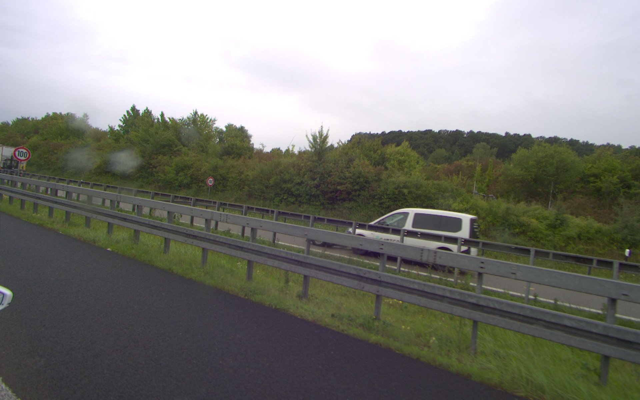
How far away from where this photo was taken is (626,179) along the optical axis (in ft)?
127

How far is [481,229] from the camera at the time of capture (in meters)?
9.39

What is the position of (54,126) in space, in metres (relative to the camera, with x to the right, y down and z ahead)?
(-53.97, -16.09, 66.56)

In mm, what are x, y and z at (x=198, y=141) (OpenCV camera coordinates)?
(-14673, -7818, 39387)

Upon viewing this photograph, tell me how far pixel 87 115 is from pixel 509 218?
241 feet

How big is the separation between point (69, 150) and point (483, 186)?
6507 cm

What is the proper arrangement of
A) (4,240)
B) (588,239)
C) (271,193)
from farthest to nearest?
(271,193)
(588,239)
(4,240)

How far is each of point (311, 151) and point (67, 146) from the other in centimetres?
5251

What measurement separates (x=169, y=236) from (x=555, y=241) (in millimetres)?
18141

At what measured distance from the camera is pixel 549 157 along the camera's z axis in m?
43.2

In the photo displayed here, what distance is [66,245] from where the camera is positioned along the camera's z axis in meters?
7.11

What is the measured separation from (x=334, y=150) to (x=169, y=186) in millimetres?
18395

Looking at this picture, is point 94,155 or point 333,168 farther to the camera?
point 94,155

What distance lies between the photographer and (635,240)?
15.6m

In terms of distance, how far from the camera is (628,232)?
15.7m

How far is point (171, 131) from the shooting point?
41.3 metres

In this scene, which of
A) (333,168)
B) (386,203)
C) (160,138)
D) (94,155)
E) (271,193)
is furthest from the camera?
(94,155)

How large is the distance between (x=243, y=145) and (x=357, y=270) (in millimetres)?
30473

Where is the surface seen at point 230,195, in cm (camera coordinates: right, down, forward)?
(-848, -119, 3067)

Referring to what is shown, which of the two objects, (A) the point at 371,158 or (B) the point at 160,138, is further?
(B) the point at 160,138

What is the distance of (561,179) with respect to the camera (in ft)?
144

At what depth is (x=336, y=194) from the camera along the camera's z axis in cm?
2597

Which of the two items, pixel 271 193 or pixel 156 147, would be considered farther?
pixel 156 147
